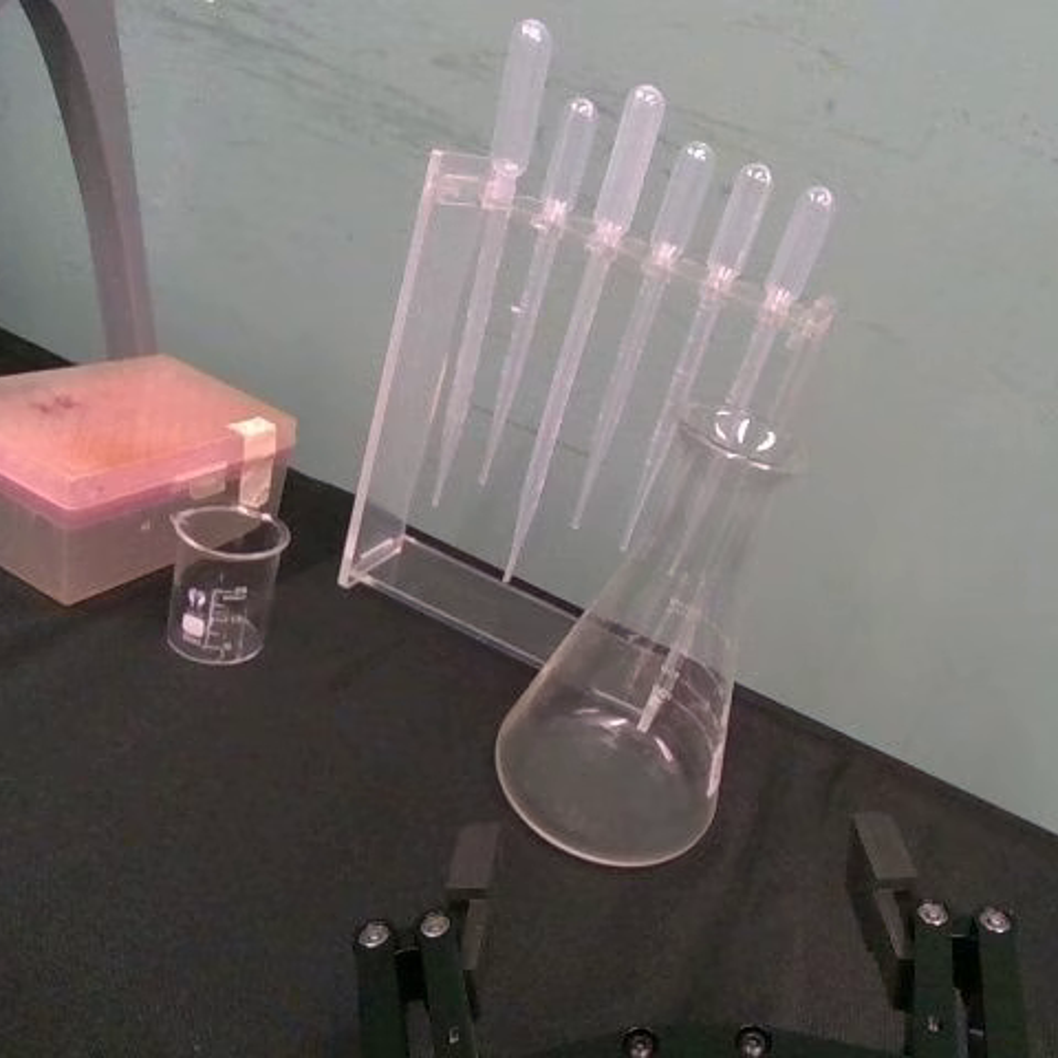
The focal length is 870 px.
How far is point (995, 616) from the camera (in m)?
0.63
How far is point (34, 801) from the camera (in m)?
0.25
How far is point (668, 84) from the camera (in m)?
0.59
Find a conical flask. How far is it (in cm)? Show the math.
Pixel: (609, 750)
Edges: (586, 859), (693, 409)
Size in pixels = sqrt((693 - 586)^2 + (859 - 409)^2) = 463 px
Real size ≈ 15.7 cm
Depth = focal length * real size / size in pixels = 870 * 15.7 / 463 = 29.5 cm
